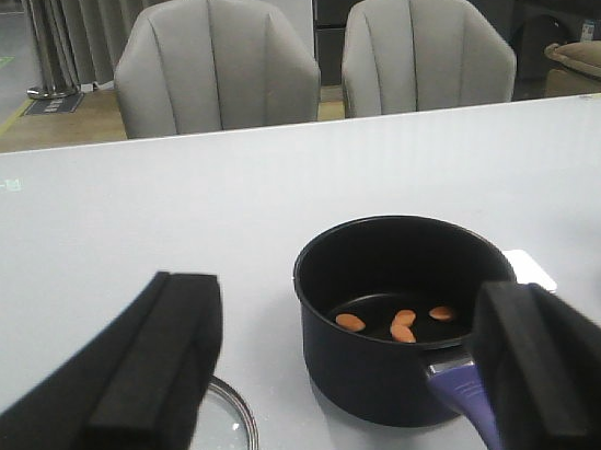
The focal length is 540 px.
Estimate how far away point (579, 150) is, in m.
0.851
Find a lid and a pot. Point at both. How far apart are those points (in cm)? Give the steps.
Lid: pixel (224, 436), depth ≈ 38.4 cm
Pot: pixel (371, 268), depth ≈ 50.1 cm
Offset in the image plane ≈ 14.9 cm
Depth offset = 50.1 − 38.4 = 11.7 cm
Distance = √(offset in the image plane² + depth offset²) = √(14.9² + 11.7²) = 18.9 cm
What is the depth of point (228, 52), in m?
1.371
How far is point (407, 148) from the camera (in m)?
0.869
